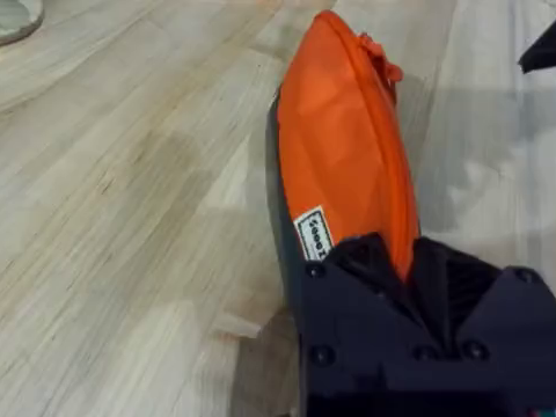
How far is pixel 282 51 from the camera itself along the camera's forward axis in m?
0.400

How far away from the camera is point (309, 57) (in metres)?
0.273

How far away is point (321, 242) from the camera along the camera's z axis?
0.228m

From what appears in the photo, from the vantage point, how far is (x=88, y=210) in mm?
256

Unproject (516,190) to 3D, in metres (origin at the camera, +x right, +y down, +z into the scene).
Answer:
(0.210, -0.016, 0.366)

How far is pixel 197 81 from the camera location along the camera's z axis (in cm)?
34.6

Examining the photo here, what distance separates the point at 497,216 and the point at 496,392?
0.288 meters

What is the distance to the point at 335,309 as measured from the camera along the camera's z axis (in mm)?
122

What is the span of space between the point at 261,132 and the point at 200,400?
0.647ft

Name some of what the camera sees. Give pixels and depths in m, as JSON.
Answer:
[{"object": "small white label", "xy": [316, 235], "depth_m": 0.231}]

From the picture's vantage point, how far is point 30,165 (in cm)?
26.4

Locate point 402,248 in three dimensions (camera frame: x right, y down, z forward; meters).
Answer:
(0.058, 0.019, 0.195)

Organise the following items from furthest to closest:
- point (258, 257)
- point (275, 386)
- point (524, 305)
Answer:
point (258, 257) > point (275, 386) > point (524, 305)

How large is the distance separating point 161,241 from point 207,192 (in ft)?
0.156

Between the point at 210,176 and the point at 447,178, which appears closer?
the point at 210,176

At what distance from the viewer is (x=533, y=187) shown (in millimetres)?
376

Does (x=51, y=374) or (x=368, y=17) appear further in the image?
(x=368, y=17)

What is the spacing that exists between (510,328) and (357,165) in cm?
12.7
